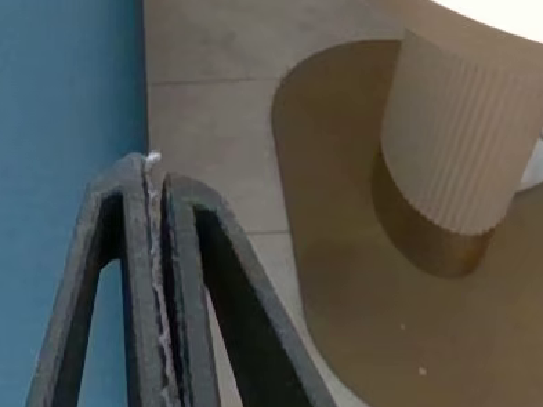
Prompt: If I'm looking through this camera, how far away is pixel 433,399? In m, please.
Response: approximately 1.16 m

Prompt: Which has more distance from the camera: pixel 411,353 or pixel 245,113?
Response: pixel 245,113

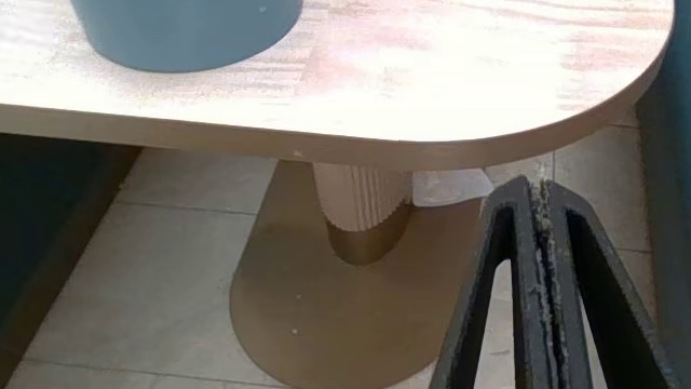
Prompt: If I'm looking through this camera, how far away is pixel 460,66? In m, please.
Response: approximately 0.37 m

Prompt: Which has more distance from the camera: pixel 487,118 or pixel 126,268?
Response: pixel 126,268

